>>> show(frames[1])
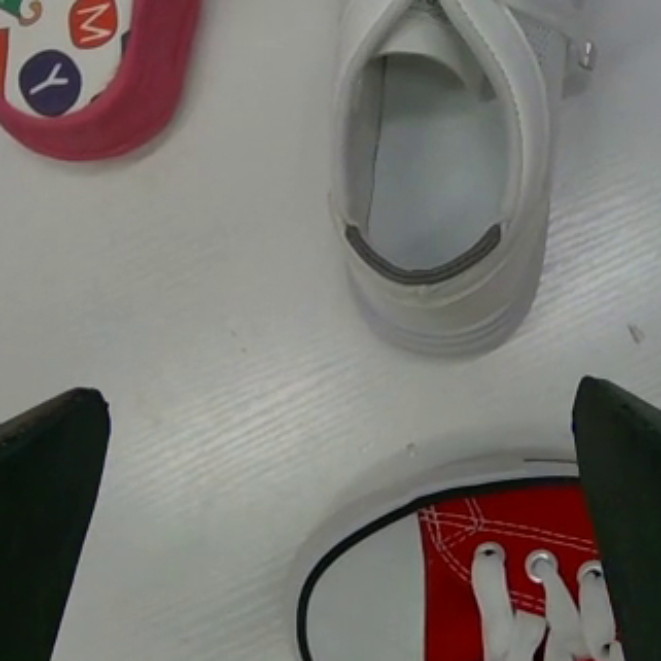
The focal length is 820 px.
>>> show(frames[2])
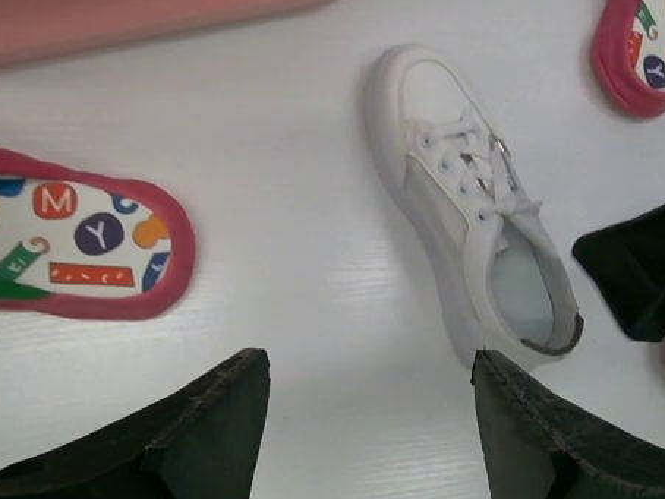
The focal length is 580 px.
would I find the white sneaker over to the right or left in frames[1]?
right

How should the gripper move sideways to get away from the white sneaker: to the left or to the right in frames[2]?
left

